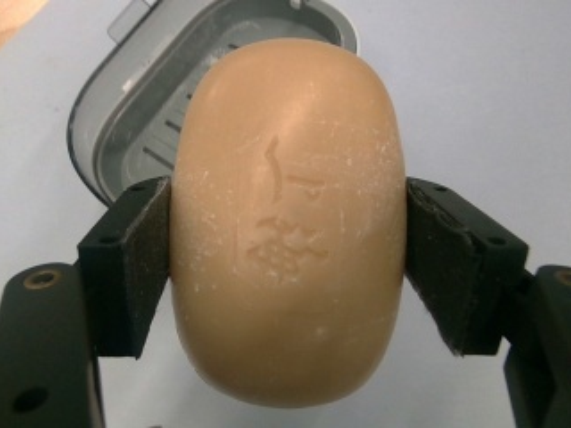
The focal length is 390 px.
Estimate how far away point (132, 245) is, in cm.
7.6
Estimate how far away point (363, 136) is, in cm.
9.2
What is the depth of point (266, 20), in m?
0.182
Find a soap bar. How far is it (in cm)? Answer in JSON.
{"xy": [288, 227], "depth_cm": 8.3}
